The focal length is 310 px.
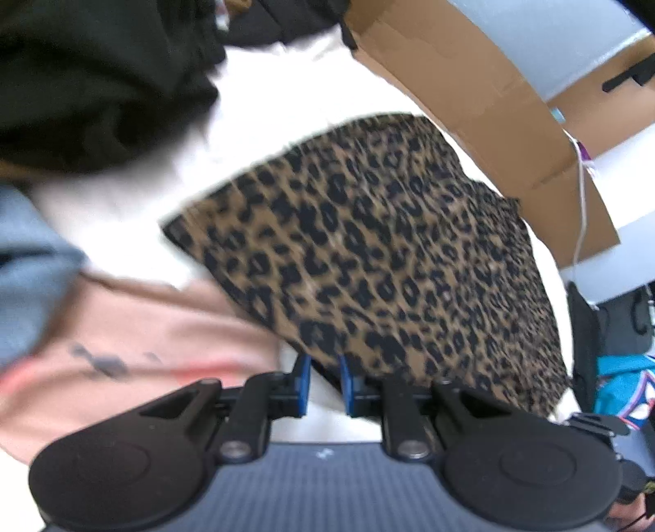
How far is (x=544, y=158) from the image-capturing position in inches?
18.38

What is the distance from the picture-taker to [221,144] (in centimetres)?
21.8

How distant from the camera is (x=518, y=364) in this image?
34.8cm

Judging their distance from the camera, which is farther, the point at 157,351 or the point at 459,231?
the point at 459,231

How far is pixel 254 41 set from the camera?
10.48 inches

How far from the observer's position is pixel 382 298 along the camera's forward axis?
255mm

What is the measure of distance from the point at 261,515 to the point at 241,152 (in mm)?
243

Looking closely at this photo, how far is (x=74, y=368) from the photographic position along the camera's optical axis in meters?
0.127

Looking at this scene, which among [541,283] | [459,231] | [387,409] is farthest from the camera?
[541,283]

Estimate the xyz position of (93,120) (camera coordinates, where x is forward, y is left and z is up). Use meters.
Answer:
(0.110, 0.126, 0.090)

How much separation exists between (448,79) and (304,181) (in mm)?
494

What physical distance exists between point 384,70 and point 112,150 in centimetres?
58.1

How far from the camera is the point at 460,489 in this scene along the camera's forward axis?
45mm

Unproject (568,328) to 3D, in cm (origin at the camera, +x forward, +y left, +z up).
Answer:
(52.2, -53.7, -9.0)

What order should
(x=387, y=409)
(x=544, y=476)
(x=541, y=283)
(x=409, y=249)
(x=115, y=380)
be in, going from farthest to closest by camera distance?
(x=541, y=283) → (x=409, y=249) → (x=115, y=380) → (x=387, y=409) → (x=544, y=476)

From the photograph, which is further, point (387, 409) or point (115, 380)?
point (115, 380)

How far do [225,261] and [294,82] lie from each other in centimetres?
25.0

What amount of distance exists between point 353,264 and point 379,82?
0.368 metres

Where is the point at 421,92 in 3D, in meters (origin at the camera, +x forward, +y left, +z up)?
(0.532, -0.201, 0.416)

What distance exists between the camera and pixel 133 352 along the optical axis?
15.0cm

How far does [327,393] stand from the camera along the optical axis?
0.203m

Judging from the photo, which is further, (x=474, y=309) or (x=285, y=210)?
(x=474, y=309)

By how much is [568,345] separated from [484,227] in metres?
0.389
